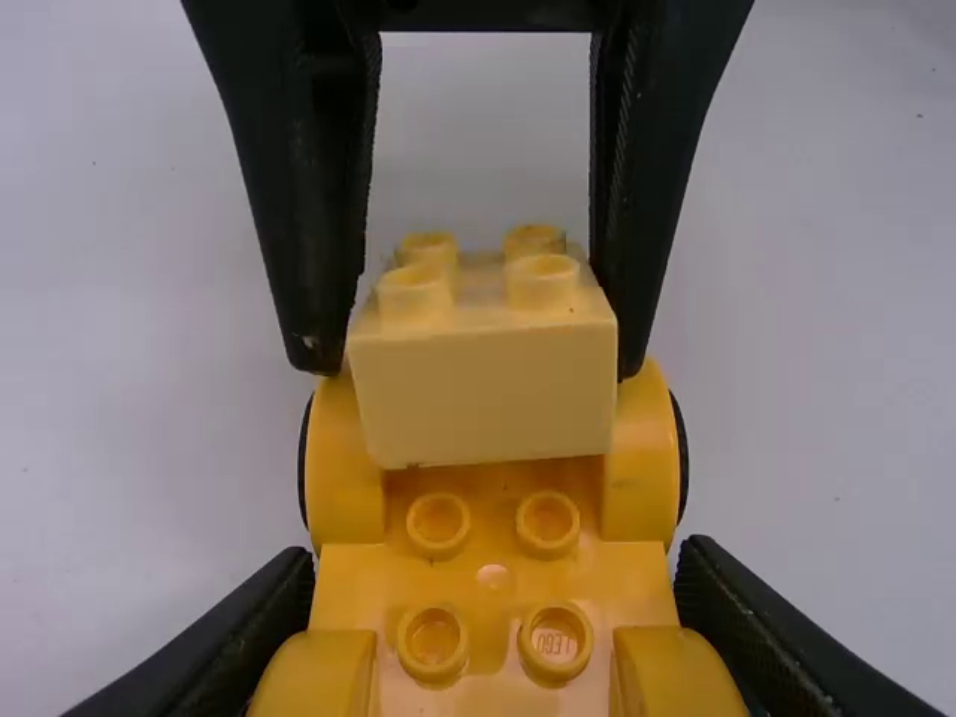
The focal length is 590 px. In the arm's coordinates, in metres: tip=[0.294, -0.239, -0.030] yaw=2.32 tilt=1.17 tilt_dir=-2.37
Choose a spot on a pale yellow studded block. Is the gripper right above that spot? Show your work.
Pale yellow studded block: pixel (487, 381)
Where the gripper would land: (493, 575)
Offset right in the picture ≈ 0.001 m
Offset up in the picture ≈ 0.011 m
Picture right, in the arm's axes = (cos(yaw), sin(yaw)) = (cos(2.32), sin(2.32)) = (-0.681, 0.732)
Picture up, in the arm's axes = (-sin(yaw), cos(yaw)) = (-0.732, -0.681)
Move = offset right * picture right + offset up * picture up = 0.001 * (-0.681, 0.732) + 0.011 * (-0.732, -0.681) = (-0.009, -0.007) m
New position = tip + move = (0.294, -0.239) + (-0.009, -0.007) = (0.285, -0.246) m
Length of the move = sqrt((-0.009)^2 + (-0.007)^2) = 0.011 m
Lined up (within 0.02 m)? 0.011 < 0.02, so yes
